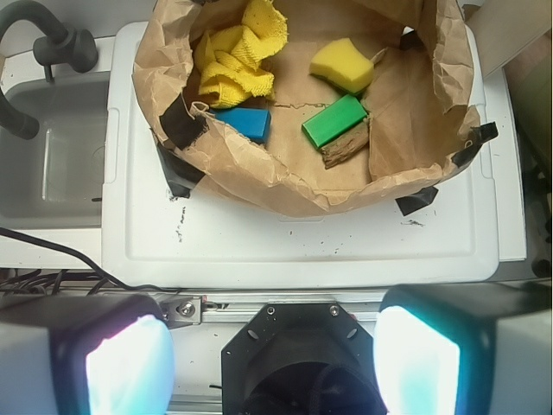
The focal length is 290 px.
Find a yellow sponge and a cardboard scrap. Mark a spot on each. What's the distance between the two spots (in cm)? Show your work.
Yellow sponge: pixel (341, 66), depth ~ 26.8 cm
Cardboard scrap: pixel (343, 148), depth ~ 28.4 cm
Gap in the image plane ~ 7.6 cm
Depth gap = 28.4 - 26.8 = 1.6 cm
Total distance = sqrt(gap in the image plane**2 + depth gap**2) = sqrt(7.6**2 + 1.6**2) = 7.8 cm
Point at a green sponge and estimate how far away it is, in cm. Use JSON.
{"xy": [334, 120], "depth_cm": 28.7}
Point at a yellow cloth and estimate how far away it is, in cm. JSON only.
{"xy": [232, 54], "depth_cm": 28.4}
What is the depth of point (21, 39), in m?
0.33
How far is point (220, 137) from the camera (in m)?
0.18
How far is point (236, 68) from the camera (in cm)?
28.3
